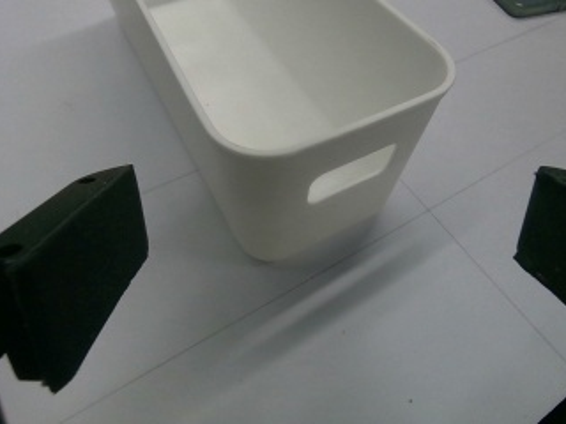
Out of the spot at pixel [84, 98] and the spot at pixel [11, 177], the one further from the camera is the spot at pixel [84, 98].
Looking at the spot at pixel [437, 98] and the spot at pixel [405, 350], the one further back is the spot at pixel [405, 350].
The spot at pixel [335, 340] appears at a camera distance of 17.8 cm.
